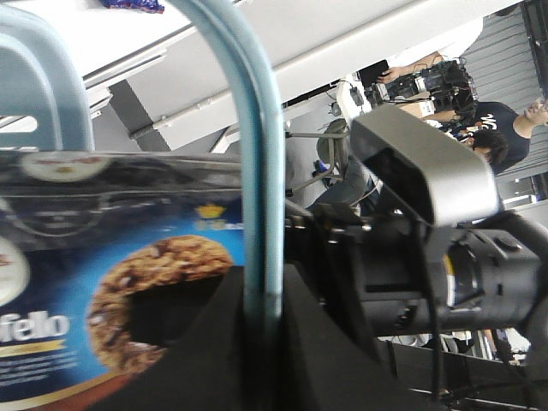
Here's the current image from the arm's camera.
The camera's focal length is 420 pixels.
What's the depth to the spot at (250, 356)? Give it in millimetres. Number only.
92

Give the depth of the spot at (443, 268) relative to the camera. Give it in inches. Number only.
8.4

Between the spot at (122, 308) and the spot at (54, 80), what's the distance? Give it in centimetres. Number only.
14.5

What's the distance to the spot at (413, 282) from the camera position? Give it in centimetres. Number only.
20.4

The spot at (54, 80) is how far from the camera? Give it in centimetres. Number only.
23.9

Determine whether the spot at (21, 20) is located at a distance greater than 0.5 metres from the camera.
No.

